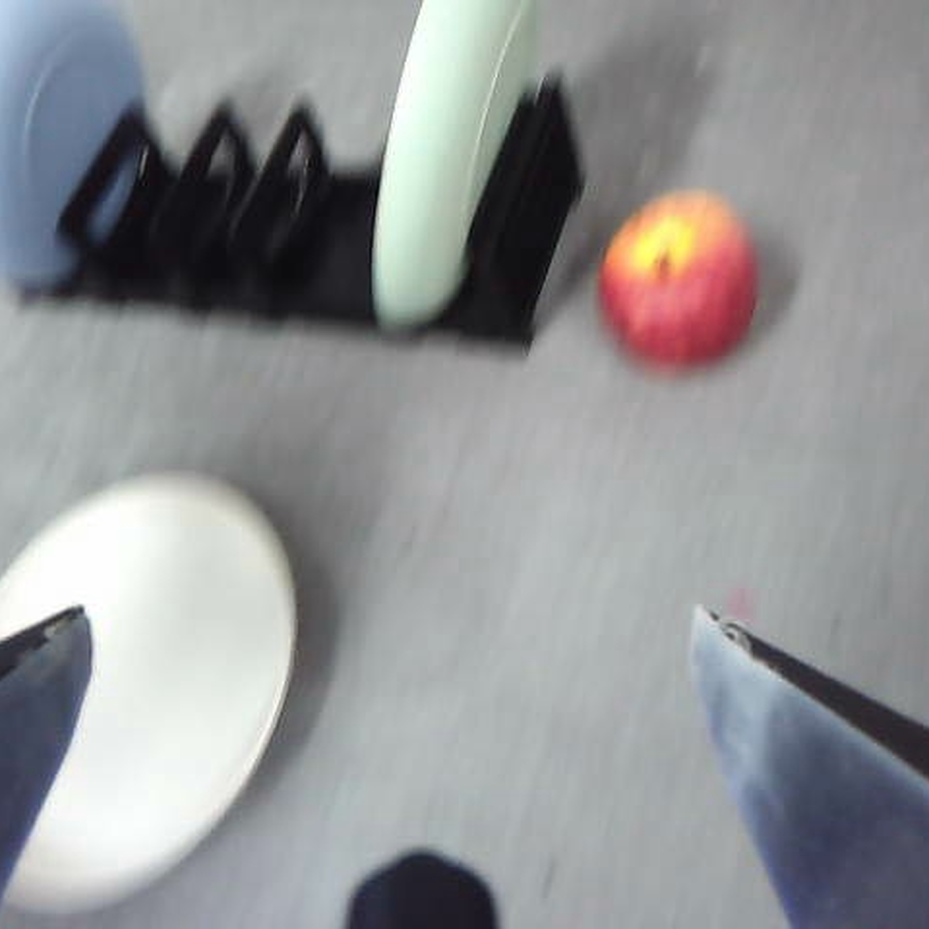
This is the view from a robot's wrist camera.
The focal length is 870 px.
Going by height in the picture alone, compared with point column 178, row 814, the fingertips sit higher.
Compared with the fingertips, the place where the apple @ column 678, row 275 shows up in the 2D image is higher.
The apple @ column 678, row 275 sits 30.5 cm from the gripper's fingertips.
